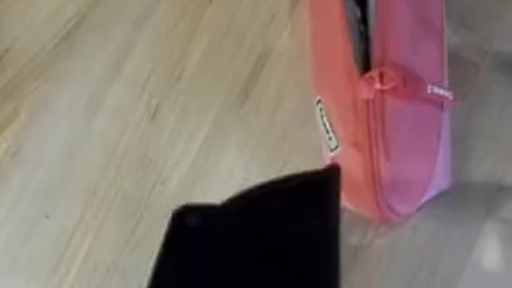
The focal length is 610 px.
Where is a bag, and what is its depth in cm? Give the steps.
Location: (378, 54)
Edges: (310, 39), (443, 27)
Span in the image = sqrt((443 - 310)^2 + (39 - 27)^2) = 134 px
Physical span ≈ 8.0 cm
Depth = focal length * physical span / span in the image = 610 * 8.0 / 134 = 36.4 cm
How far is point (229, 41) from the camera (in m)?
0.44
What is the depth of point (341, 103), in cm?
33.9
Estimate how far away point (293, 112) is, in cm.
42.6
